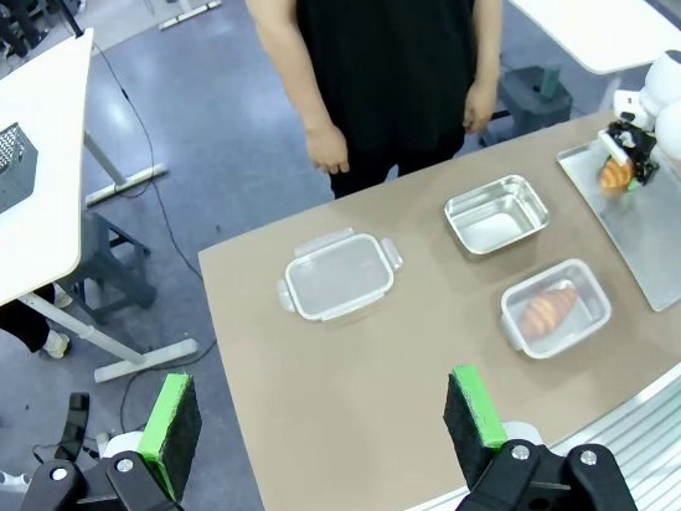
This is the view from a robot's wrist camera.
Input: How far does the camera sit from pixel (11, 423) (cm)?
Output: ~163.9 centimetres
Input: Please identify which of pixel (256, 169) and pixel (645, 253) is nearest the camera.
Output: pixel (645, 253)
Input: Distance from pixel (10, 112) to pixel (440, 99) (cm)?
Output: ~152.6 centimetres
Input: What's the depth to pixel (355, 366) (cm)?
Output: ~75.7 centimetres
